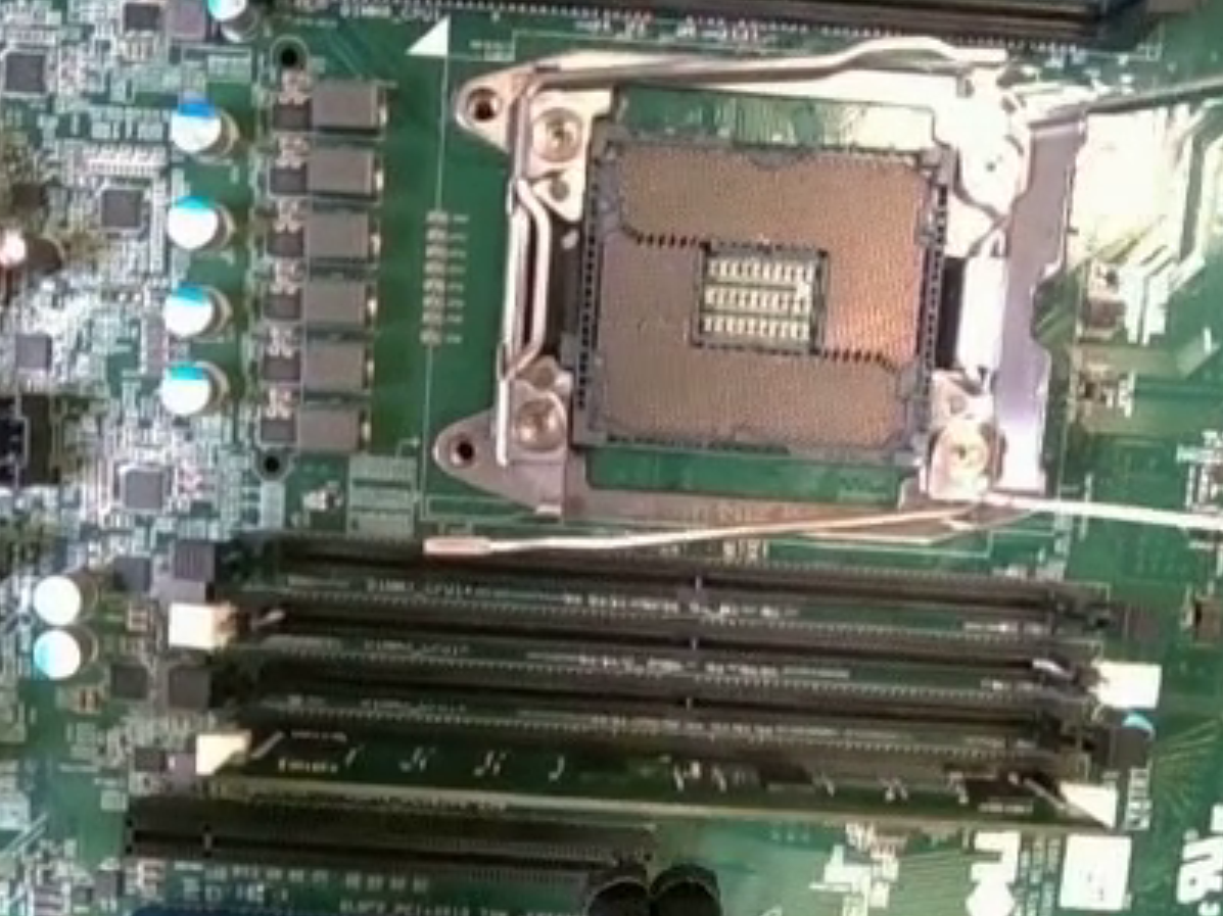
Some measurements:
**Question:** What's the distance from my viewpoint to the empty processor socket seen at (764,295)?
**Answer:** roughly 0.20 meters

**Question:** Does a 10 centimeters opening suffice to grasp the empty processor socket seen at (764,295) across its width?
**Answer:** yes

